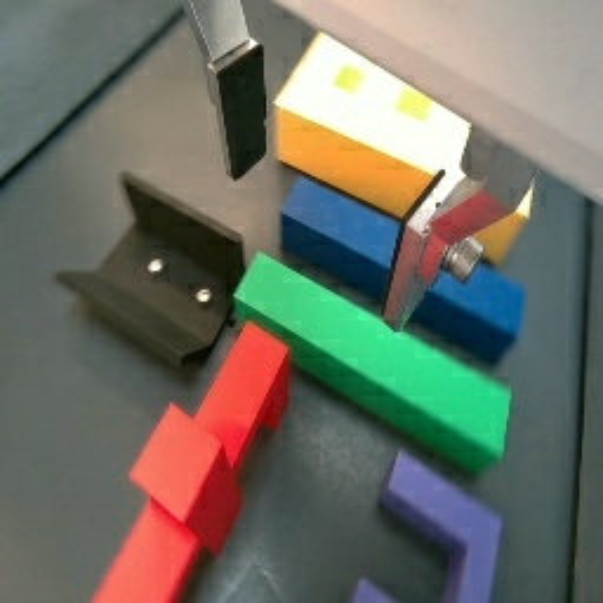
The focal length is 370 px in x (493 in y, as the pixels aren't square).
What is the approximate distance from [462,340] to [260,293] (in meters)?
0.166

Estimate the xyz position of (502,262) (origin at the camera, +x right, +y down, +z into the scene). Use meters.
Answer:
(0.195, -0.027, 0.342)

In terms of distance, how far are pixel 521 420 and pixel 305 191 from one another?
220 millimetres

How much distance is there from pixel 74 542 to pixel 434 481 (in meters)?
0.233

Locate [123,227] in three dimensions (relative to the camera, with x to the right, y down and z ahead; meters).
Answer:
(-0.162, -0.052, 0.346)

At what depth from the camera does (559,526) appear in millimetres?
249

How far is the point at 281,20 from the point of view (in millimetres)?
510

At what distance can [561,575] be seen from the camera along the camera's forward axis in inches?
9.32

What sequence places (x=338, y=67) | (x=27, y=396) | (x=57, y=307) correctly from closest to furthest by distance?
(x=27, y=396), (x=57, y=307), (x=338, y=67)

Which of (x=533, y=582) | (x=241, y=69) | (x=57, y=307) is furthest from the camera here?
(x=57, y=307)

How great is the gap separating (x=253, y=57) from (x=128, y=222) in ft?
0.806

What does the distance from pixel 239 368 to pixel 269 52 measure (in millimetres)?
375

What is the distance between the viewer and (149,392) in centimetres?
28.0

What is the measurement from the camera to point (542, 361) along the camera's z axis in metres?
0.300

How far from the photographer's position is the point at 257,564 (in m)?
0.234

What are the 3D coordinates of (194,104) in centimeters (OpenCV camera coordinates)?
(-11.7, -17.1, 42.5)

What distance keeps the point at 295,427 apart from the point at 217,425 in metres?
0.084

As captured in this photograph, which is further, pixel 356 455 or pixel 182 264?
pixel 182 264

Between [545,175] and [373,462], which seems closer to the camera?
[373,462]

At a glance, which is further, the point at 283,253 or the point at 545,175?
the point at 545,175

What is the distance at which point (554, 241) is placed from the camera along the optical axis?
354 millimetres

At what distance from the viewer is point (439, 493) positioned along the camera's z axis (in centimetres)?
22.7

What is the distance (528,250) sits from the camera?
34.9 cm
